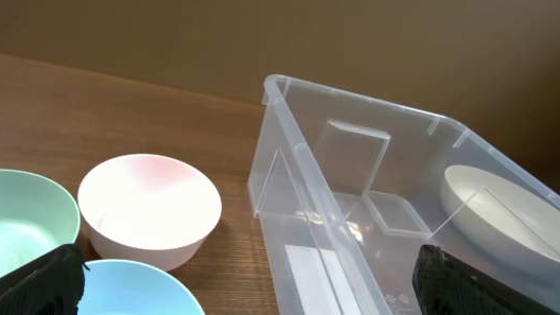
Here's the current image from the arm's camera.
**Question:** How much should the end effector move right or left, up or down, and forward or back to get to the light blue bowl near <136, 298>?
**Answer:** left 7.9 centimeters; down 13.2 centimeters; forward 9.5 centimeters

**Question:** Which is the shorter reach from the fingertips, the container near <379, 180> or the pink bowl near <150, 203>?
**Answer:** the pink bowl

